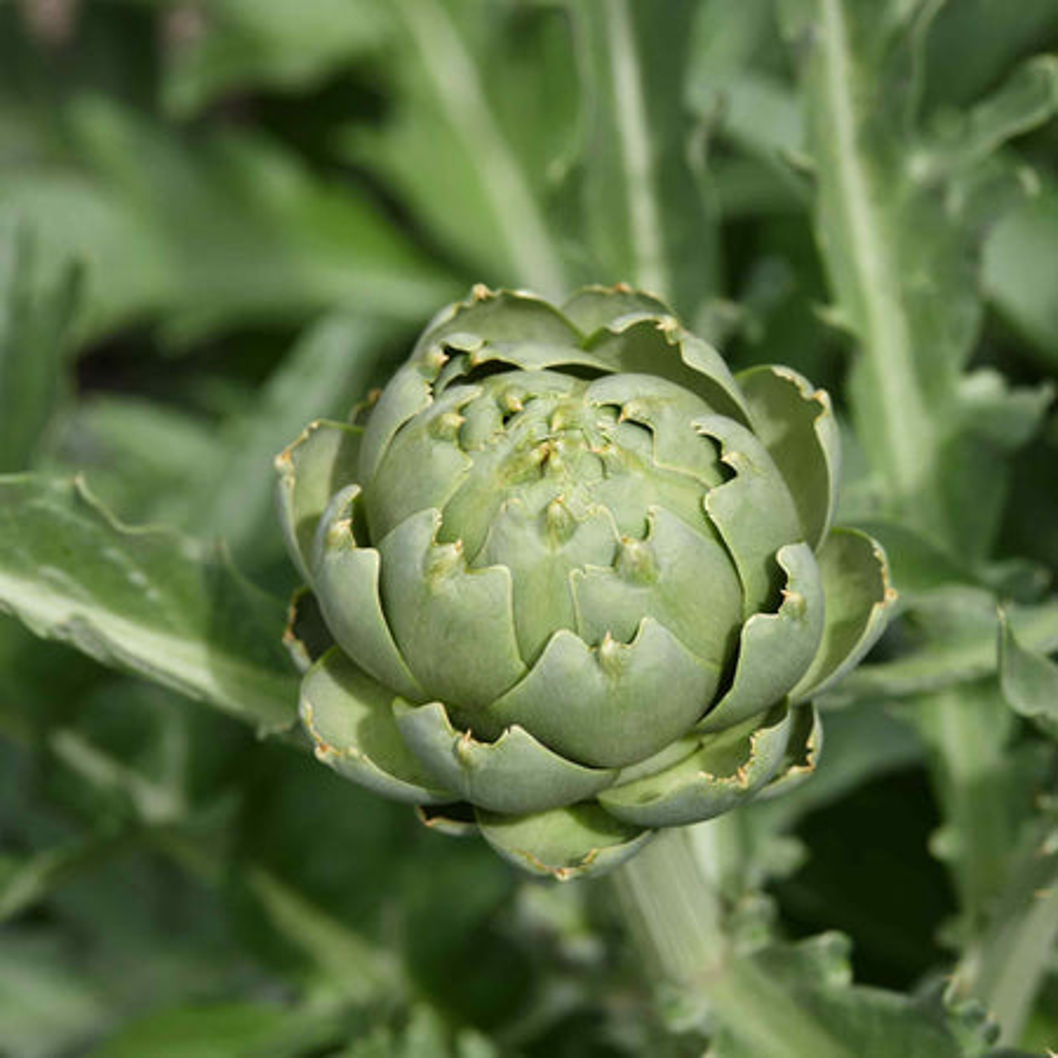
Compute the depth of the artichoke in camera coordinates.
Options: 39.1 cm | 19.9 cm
39.1 cm
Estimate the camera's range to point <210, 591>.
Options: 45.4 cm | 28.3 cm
45.4 cm
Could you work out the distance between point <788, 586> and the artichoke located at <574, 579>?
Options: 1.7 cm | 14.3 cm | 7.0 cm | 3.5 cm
3.5 cm
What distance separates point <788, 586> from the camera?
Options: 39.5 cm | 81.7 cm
39.5 cm
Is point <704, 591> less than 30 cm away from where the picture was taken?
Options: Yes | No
No
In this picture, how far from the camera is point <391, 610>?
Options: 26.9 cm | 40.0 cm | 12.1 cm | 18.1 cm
40.0 cm
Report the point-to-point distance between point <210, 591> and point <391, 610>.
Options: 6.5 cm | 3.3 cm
6.5 cm
